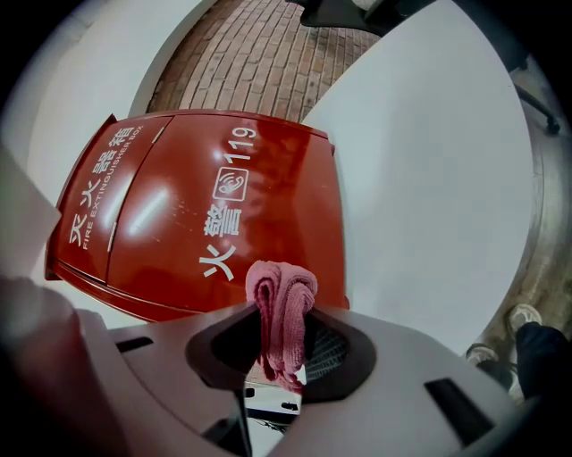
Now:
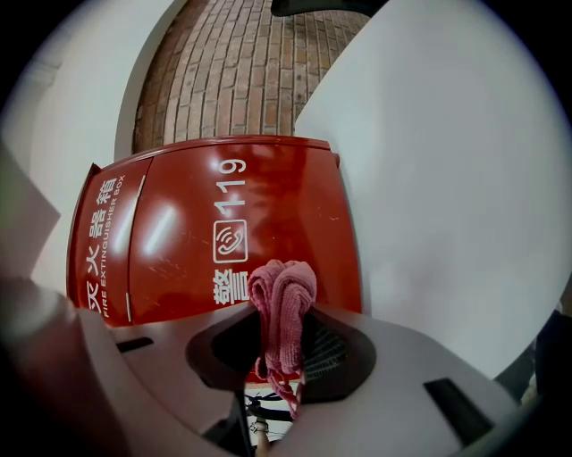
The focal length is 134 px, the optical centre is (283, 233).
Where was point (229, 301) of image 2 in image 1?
[218, 233]
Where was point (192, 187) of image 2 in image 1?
[206, 141]
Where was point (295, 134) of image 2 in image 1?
hidden
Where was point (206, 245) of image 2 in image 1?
[208, 183]
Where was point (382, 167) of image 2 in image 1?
[368, 151]
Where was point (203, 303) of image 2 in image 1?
[192, 233]
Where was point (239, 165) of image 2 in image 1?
[250, 133]
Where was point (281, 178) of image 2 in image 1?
[284, 148]
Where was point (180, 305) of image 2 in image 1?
[168, 234]
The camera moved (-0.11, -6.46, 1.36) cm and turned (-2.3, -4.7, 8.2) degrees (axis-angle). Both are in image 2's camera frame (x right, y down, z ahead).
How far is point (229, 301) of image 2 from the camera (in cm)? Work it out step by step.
Match in image 1: (218, 233)
Lens distortion: too large to triangulate
Depth by eye ≈ 12.3 cm
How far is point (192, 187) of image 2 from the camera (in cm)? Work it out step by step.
Match in image 1: (206, 141)
Lens distortion: too large to triangulate
Depth by eye ≈ 14.6 cm
